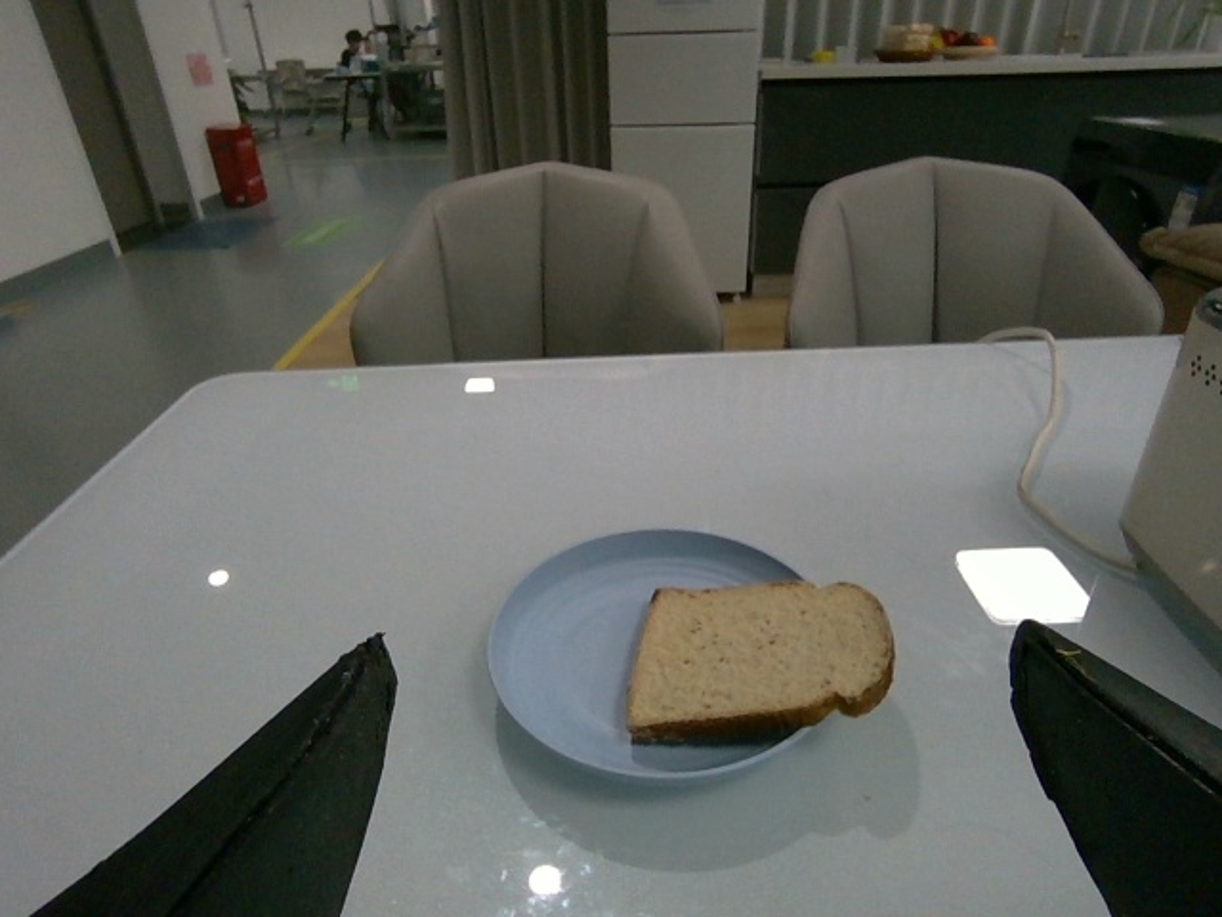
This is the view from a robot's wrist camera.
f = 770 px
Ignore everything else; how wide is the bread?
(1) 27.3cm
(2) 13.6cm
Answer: (2)
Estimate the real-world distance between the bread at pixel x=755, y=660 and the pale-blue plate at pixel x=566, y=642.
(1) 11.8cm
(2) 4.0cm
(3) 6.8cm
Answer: (1)
